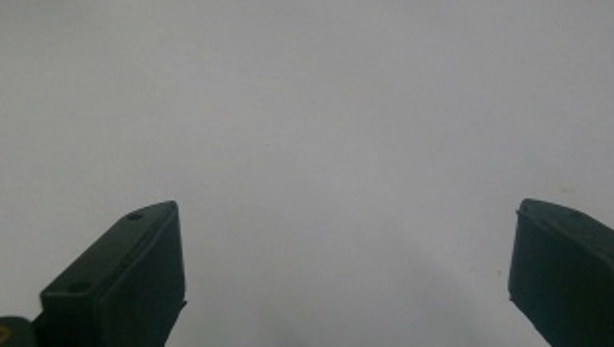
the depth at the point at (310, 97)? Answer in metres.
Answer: 0.212 metres or so.
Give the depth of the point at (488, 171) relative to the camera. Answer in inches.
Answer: Roughly 7.9 inches from the viewpoint.
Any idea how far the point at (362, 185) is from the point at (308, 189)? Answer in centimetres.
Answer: About 2.4 centimetres.
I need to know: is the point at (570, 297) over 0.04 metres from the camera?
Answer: Yep.
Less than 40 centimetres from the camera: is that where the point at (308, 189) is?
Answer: Yep.
